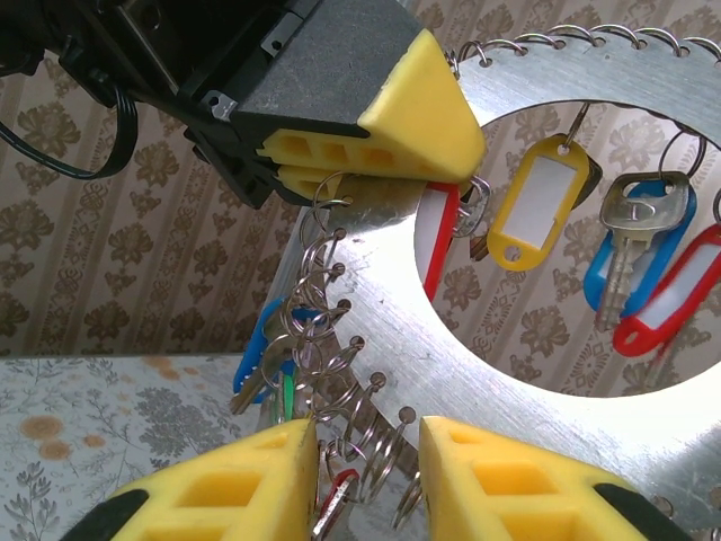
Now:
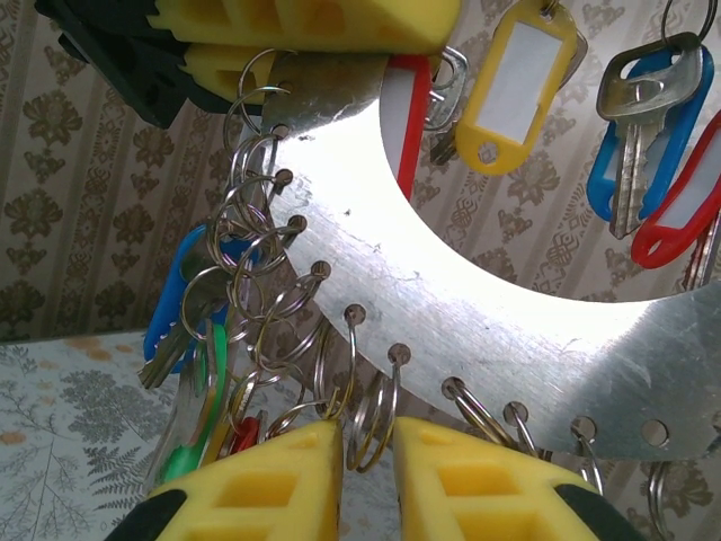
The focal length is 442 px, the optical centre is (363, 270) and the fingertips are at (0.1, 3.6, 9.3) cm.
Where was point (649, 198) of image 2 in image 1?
[631, 301]
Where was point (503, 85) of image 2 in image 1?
[525, 203]
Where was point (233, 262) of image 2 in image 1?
[300, 325]
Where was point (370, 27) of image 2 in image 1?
[412, 165]
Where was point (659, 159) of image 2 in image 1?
[645, 269]
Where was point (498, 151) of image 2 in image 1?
[520, 253]
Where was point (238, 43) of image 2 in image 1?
[317, 167]
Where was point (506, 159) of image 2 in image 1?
[526, 260]
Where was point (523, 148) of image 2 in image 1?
[540, 252]
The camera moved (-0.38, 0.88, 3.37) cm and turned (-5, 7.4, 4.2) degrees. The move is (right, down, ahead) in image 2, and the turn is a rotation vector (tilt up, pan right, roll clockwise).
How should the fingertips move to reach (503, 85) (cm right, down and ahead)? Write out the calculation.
Same point in image 1: (525, 203)
Lens distortion: small
With the camera's turn undone = (525, 203) rotated by (5, -7.4, -4.2) degrees = (459, 157)
Parallax in y = 157 - 85 = 72 px
Pixels from centre = 157 - 270 = -113 px
Depth = (focal length · move down - pixels from centre · move ahead) / parallax = (442 · 0.88 - (-113) · 3.37) / 72 = (388.96 - (-380.81)) / 72 = 769.77 / 72 = 10.7 cm
Right of the camera = (x - centre x) · depth / focal length = (503 - 363) · 10.7 / 442 = 3.4 cm
Down from the camera = (y - centre y) · depth / focal length = (85 - 270) · 10.7 / 442 = -4.5 cm
Offset = (right, down, depth) - fingertips = (3.4, -4.5, 10.7) - (0.1, 3.6, 9.3) = (3.3, -8.1, 1.4) cm
Between the fingers? no
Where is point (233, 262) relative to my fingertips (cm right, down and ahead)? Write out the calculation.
Same point in image 1: (300, 325)
Lens distortion: small
With the camera's turn undone = (300, 325) rotated by (5, -7.4, -4.2) degrees = (244, 294)
Parallax in y = 294 - 262 = 32 px
Pixels from centre = 294 - 270 = 24 px
Depth = (focal length · move down - pixels from centre · move ahead) / parallax = (442 · 0.88 - 24 · 3.37) / 32 = (388.96 - 80.88) / 32 = 308.08 / 32 = 9.6 cm
Right of the camera = (x - centre x) · depth / focal length = (233 - 363) · 9.6 / 442 = -2.8 cm
Down from the camera = (y - centre y) · depth / focal length = (262 - 270) · 9.6 / 442 = -0.2 cm
Offset = (right, down, depth) - fingertips = (-2.8, -0.2, 9.6) - (0.1, 3.6, 9.3) = (-2.9, -3.8, 0.3) cm
Between the fingers? no
